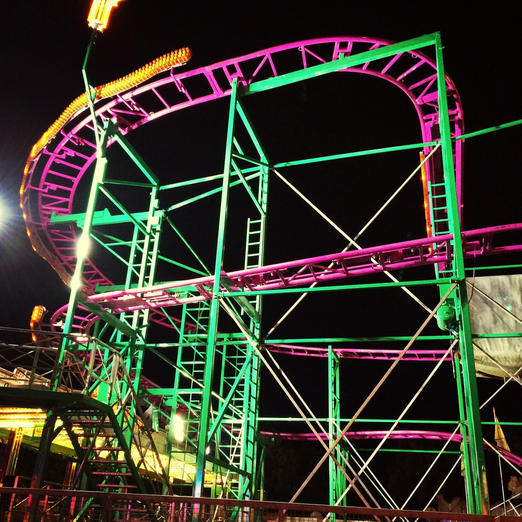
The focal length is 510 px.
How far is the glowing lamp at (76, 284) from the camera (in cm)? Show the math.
Edge pixels: (74, 275), (74, 290)
Physical span ≈ 32.3 cm
Span in pixels = 290 - 275 = 15 px
Depth = focal length · physical span / span in pixels = 510 · 32.3 / 15 = 1098.2 cm
